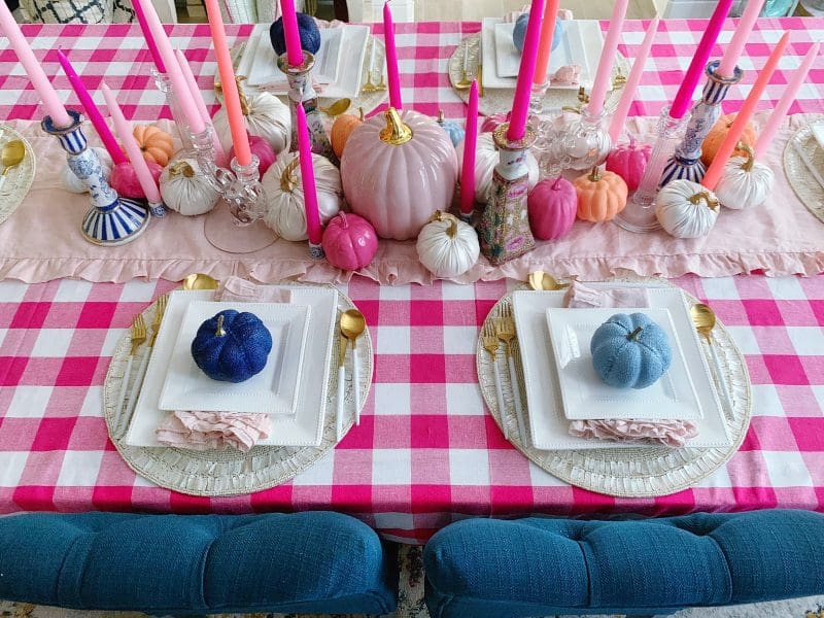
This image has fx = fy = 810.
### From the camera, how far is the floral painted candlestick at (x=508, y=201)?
117 centimetres

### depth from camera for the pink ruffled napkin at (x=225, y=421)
105 centimetres

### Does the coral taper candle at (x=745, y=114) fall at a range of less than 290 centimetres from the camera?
yes

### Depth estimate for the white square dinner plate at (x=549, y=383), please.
110 centimetres

